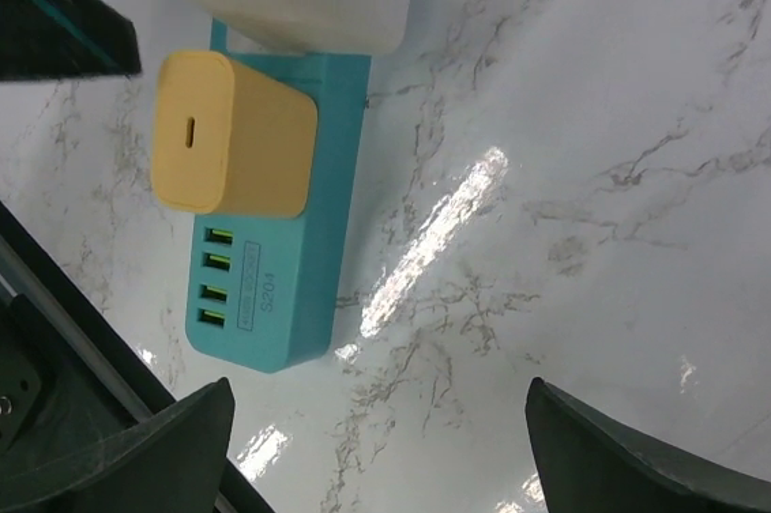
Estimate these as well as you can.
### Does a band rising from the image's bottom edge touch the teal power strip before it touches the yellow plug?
yes

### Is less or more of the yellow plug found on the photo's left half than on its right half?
more

